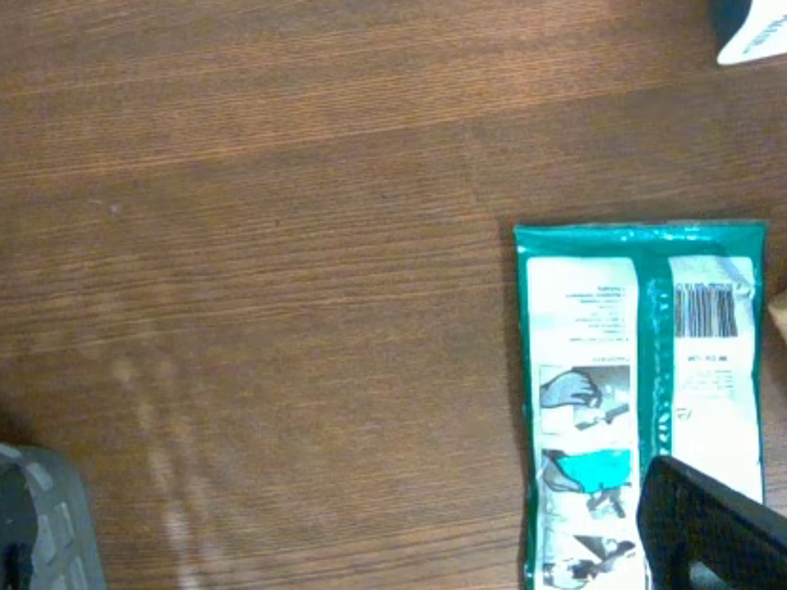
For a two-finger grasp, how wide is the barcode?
~0.033 m.

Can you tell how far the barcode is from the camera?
~0.347 m.

